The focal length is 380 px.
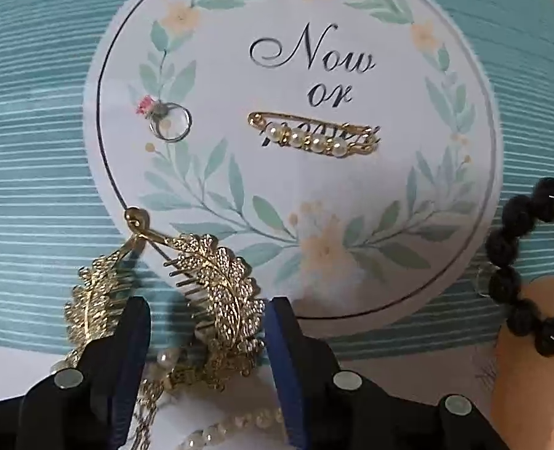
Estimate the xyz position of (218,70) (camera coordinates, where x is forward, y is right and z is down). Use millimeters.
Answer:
(154, -24, -68)

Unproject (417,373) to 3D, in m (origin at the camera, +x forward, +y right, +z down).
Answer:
(0.150, 0.064, 0.064)

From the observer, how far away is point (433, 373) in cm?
15.1

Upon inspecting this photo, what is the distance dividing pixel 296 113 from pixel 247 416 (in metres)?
0.126

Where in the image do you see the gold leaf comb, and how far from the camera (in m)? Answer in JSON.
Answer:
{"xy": [226, 308], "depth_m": 0.141}

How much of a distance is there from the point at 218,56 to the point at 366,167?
0.081 meters

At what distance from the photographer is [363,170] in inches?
6.20

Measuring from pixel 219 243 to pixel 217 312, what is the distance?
2.7 centimetres

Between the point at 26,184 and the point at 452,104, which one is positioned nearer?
the point at 26,184

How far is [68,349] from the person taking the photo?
0.130 m

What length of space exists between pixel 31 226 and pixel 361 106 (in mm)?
153

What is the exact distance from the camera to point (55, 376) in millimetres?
71

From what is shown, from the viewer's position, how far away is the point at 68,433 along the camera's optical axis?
5.8 centimetres

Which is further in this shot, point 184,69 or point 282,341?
point 184,69

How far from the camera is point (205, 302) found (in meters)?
0.141

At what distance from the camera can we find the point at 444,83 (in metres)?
0.171

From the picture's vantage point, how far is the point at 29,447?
4.9 cm

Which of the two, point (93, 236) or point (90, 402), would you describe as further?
point (93, 236)
